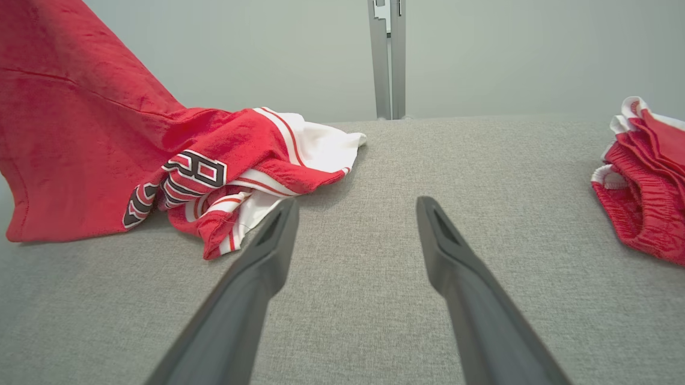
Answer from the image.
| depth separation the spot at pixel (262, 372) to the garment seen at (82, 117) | 9.5 cm |
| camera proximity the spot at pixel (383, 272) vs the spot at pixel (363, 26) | the spot at pixel (383, 272) |
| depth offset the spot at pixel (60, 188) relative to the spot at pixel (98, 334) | 8.2 cm |
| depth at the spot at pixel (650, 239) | 19.9 cm |
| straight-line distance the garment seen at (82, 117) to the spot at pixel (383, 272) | 32.9 cm |
